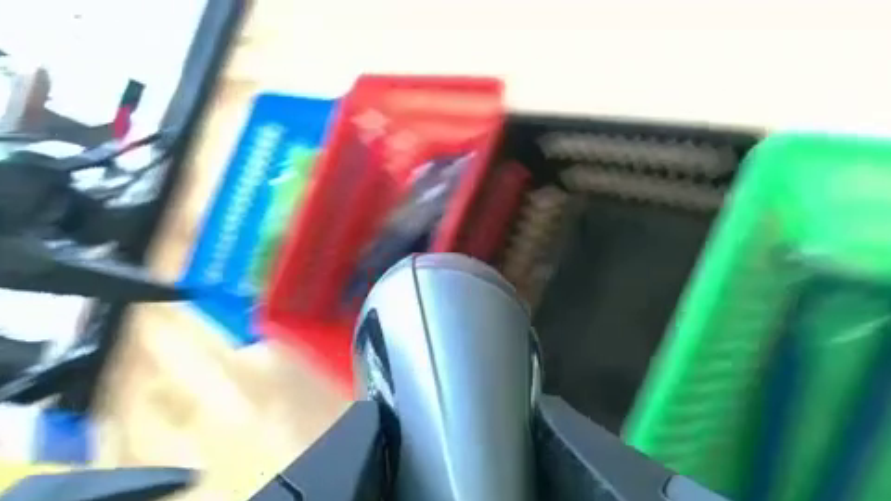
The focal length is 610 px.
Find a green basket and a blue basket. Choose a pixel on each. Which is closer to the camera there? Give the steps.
Green basket: at (888, 206), depth ≈ 17.5 cm
Blue basket: at (260, 188), depth ≈ 40.5 cm
Compare the depths: 17.5 < 40.5
Closer: green basket
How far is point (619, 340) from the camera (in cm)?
25.4
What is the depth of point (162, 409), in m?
0.52
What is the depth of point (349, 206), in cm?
34.4
